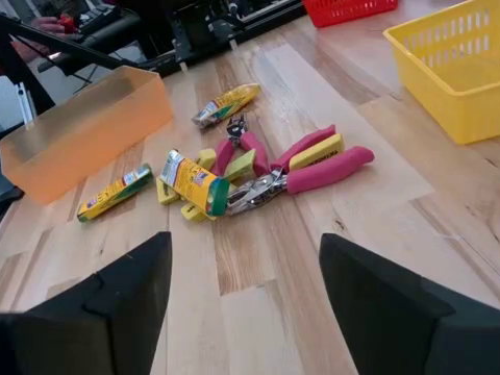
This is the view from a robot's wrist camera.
What's the distance between the gripper's fingertips and the yellow tray @ (470, 50) (cm)? Roughly is fine.

38 cm

Must the jaws be moved left so they line up with the pink-handled pliers @ (326, 172)?

no

Fingertips to the smooth yellow eraser @ (329, 147): how far (cm)? Roughly is fine.

22 cm

